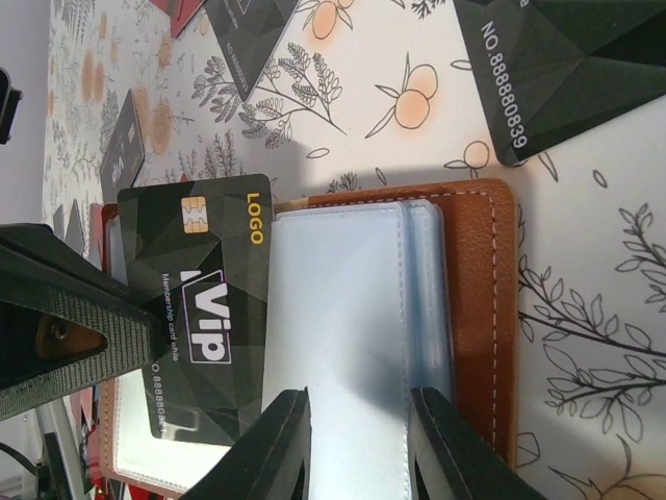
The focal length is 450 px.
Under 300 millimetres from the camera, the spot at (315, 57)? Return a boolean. True
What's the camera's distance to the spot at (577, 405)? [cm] Roughly 7.6 centimetres.
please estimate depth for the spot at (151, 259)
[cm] Roughly 14.6 centimetres.
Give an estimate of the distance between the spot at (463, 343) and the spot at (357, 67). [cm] Roughly 7.7 centimetres.
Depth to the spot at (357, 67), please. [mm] Roughly 120 millimetres.
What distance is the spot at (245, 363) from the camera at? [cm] Roughly 13.7 centimetres.
